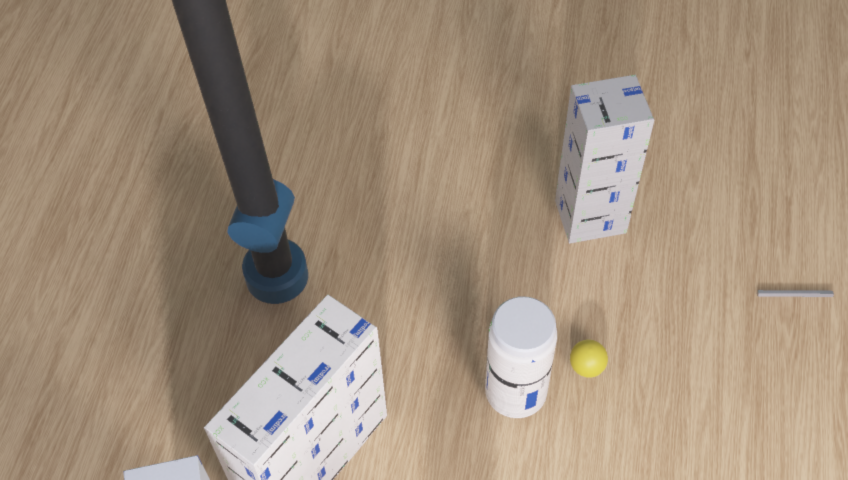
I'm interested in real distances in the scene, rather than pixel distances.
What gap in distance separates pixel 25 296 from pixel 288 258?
1.004 ft

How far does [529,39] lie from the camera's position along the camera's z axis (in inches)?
56.23

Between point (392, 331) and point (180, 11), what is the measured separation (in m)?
0.461

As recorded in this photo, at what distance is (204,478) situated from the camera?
89.8 cm

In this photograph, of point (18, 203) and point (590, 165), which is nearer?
point (590, 165)

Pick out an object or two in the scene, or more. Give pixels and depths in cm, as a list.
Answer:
- box [305,402]: 94.1 cm
- jar [520,356]: 102.2 cm

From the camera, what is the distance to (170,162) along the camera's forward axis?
132.9 cm

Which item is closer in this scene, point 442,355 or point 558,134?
point 442,355

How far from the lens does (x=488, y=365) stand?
108.5 cm

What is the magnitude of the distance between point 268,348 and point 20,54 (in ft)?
1.846

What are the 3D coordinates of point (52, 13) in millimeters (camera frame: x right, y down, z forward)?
(-498, -304, 1470)

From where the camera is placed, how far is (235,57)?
92.3 cm

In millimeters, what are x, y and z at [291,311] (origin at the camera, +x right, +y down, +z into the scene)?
(-147, 79, 1212)

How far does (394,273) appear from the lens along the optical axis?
123.7 centimetres

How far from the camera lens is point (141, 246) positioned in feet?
4.144

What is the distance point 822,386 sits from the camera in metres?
1.151

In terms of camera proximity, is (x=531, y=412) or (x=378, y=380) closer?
(x=378, y=380)

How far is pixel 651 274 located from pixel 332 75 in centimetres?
47.9
